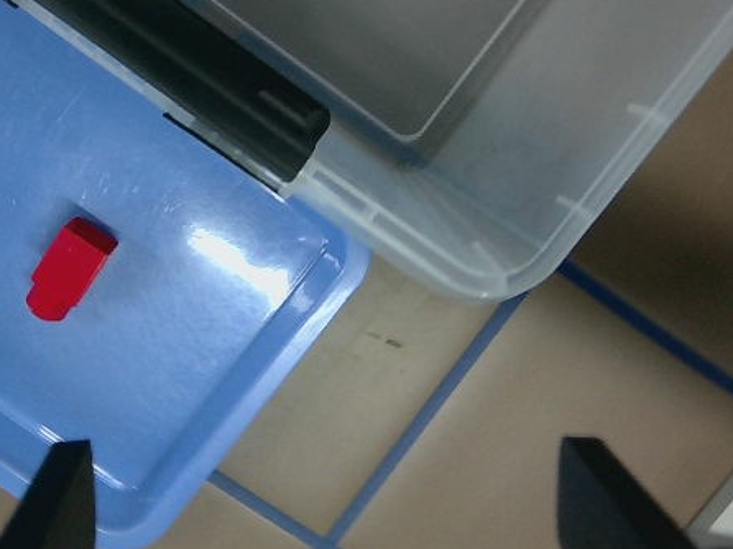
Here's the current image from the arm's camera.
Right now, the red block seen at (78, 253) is 12.1 inches from the gripper tips.
